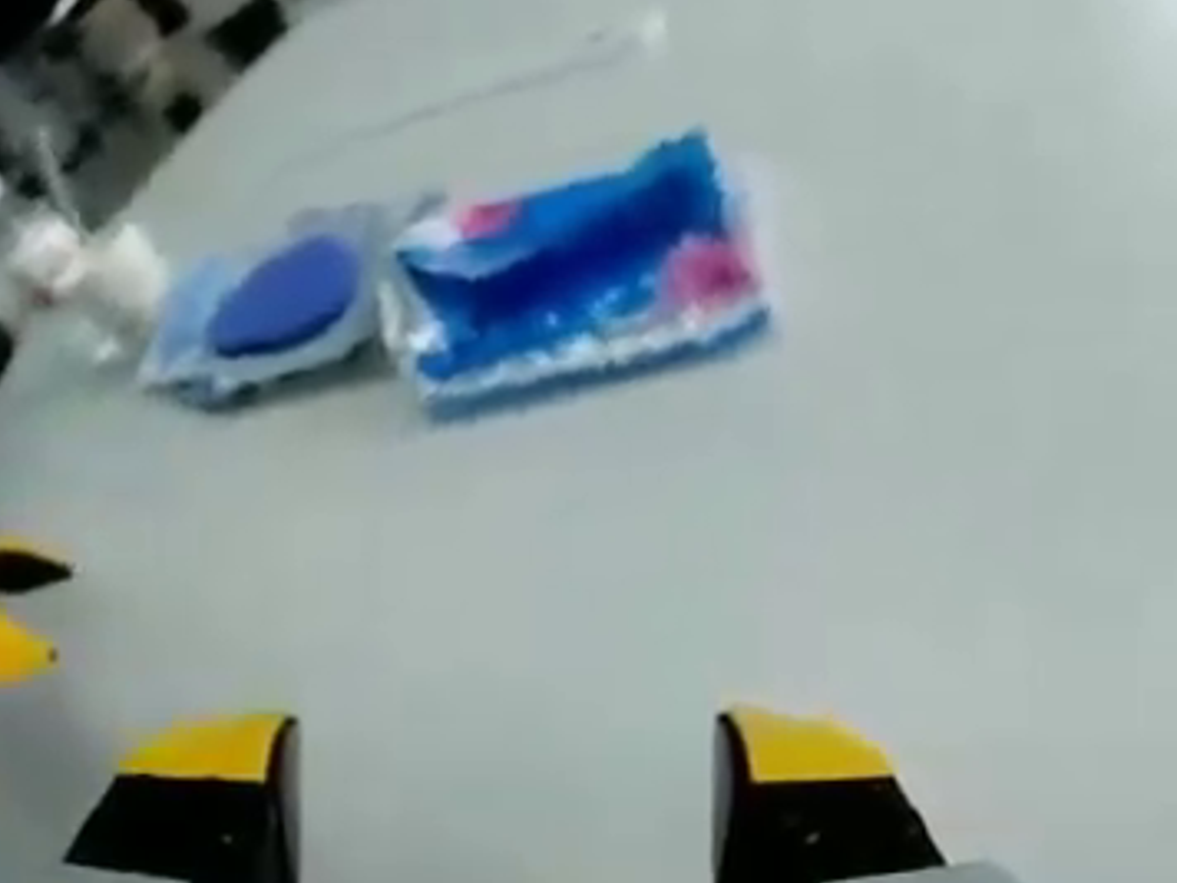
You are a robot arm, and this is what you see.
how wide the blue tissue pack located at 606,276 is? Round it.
Close to 13 cm.

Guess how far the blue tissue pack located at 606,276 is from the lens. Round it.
Estimated at 24 cm.

